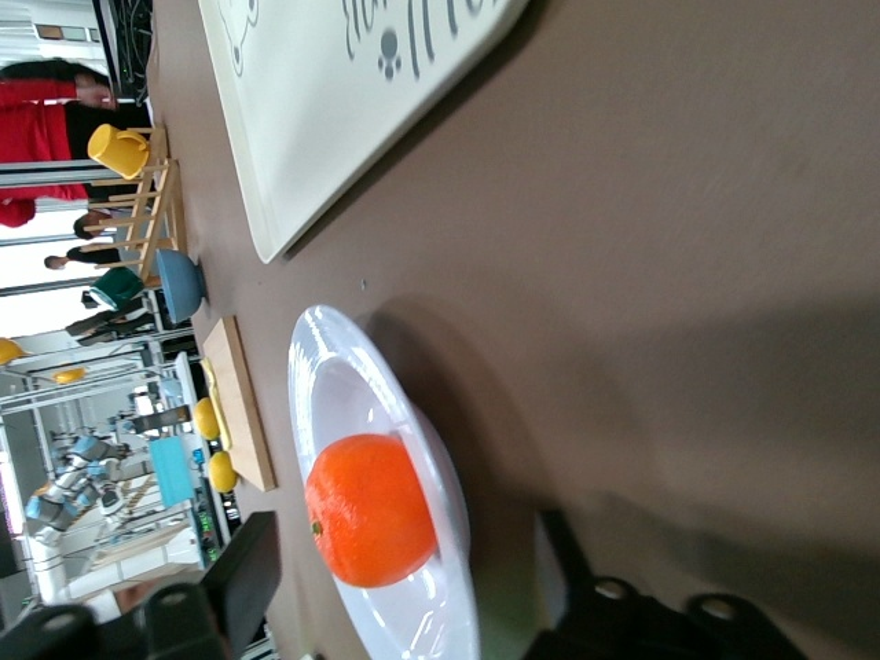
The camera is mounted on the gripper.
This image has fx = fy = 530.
[request] offset fingertips→the plate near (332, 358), gripper frame, all three axes
I need it in centimetres. A rough figure will do. Reply in plain English.
[reply] The displacement from the fingertips to the plate in the end-effector frame is 5 cm to the left, 3 cm up and 13 cm forward.
[request] The orange: still ahead of the fingertips after they advance 3.2 cm in the direction they face? Answer yes or no.
[reply] yes
[request] Is the orange located at the right of the gripper, in this picture? Answer yes or no.
[reply] no
